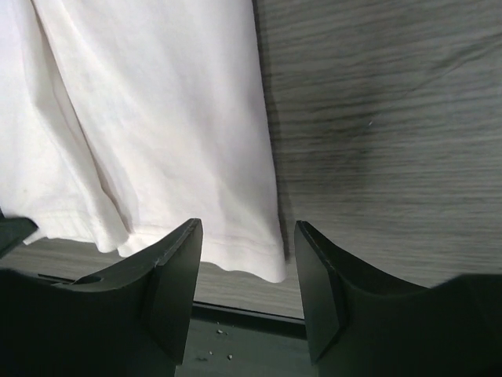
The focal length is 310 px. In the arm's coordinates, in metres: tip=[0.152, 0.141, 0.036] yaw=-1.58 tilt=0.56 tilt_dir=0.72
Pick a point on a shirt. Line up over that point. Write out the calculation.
Shirt: pixel (157, 118)
Going straight down, the gripper lands at: (259, 209)
Error right in the picture ≈ -0.057 m
Error up in the picture ≈ 0.042 m
Picture right, in the arm's axes = (cos(yaw), sin(yaw)) = (cos(-1.58), sin(-1.58)) = (-0.009, -1.000)
Picture up, in the arm's axes = (-sin(yaw), cos(yaw)) = (1.000, -0.009)
Move = error right · picture right + error up · picture up = -0.057 · (-0.009, -1.000) + 0.042 · (1.000, -0.009) = (0.043, 0.057) m
Target = tip + move = (0.152, 0.141) + (0.043, 0.057) = (0.195, 0.198) m
Length of the move = √(0.043² + 0.057²) = 0.071 m
Lined up before the move (within 0.02 m)? 0.071 ≥ 0.02, so no
